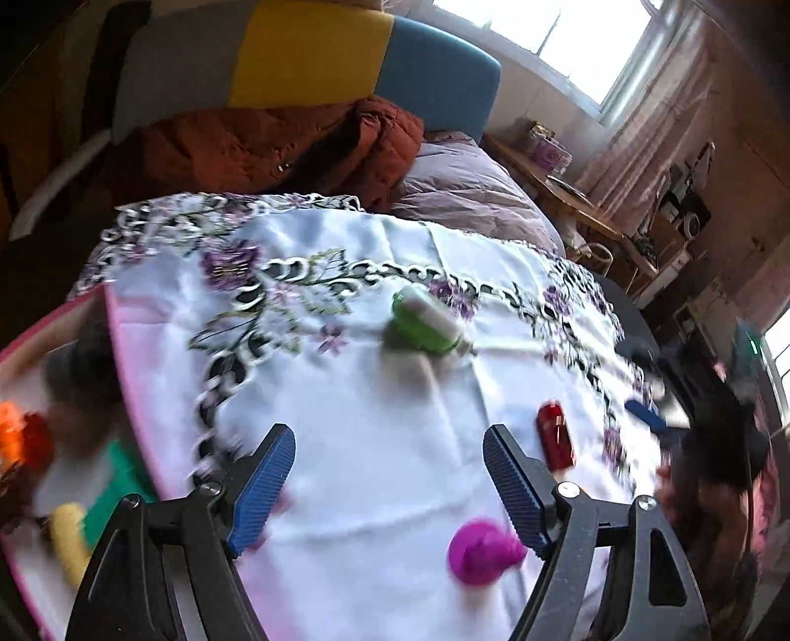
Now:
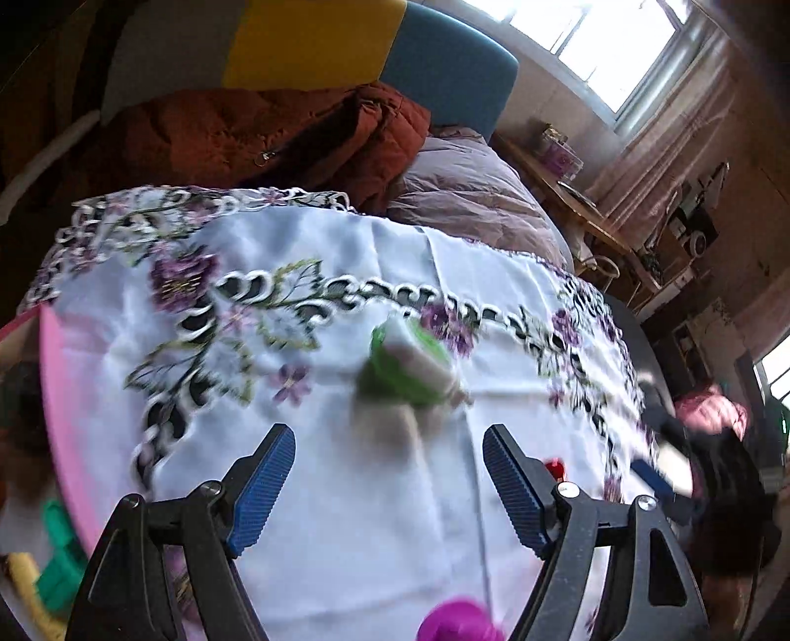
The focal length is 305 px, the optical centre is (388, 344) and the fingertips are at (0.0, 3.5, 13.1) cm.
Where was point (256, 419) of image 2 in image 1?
[305, 365]
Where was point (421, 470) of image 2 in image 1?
[439, 406]
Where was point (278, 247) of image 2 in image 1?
[308, 240]
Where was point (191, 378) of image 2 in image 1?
[249, 337]
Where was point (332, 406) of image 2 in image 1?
[364, 355]
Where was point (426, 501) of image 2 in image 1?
[445, 431]
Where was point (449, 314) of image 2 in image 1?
[452, 288]
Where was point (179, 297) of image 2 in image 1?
[230, 279]
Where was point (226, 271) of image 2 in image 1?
[269, 259]
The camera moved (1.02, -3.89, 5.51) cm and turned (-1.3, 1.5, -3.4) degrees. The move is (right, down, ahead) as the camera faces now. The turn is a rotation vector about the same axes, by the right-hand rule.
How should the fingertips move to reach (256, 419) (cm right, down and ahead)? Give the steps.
Match in image 1: (305, 365)
Lens distortion: too large to triangulate
Estimated depth: about 16.9 cm
Right of the camera: about -8.0 cm
Down from the camera: about 4.5 cm
Offset = (right, down, depth) - fingertips = (-8.0, 4.5, 16.9) - (0.0, 3.5, 13.1) = (-8.0, 1.0, 3.8) cm
Would the fingertips close on that exact spot? no
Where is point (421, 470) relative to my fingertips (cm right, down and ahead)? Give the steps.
Match in image 1: (439, 406)
Lens distortion: too large to triangulate
Estimated depth: about 19.6 cm
Right of the camera: about 2.3 cm
Down from the camera: about 8.7 cm
Offset = (right, down, depth) - fingertips = (2.3, 8.7, 19.6) - (0.0, 3.5, 13.1) = (2.3, 5.2, 6.5) cm
Would the fingertips close on that exact spot? no
